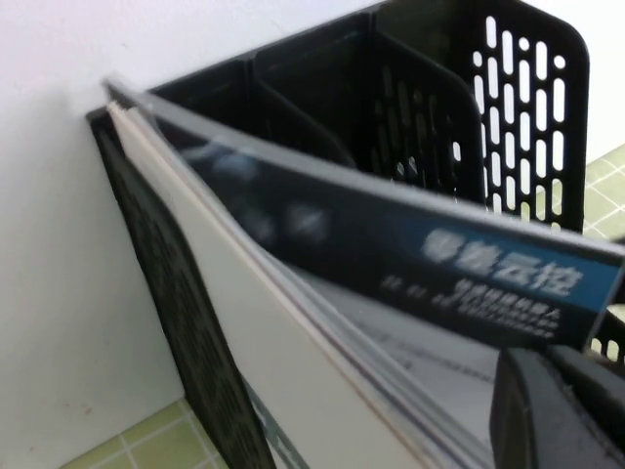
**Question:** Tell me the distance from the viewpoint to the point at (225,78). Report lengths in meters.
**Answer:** 0.300 m

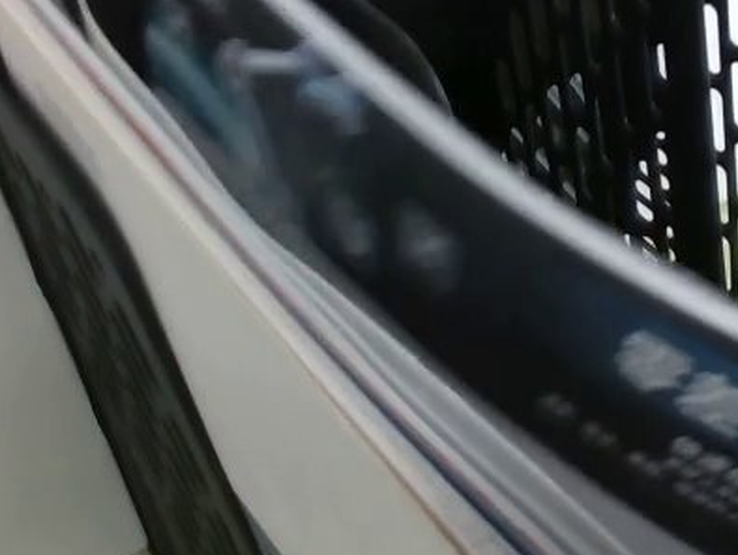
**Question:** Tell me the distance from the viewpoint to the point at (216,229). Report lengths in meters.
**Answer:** 0.198 m

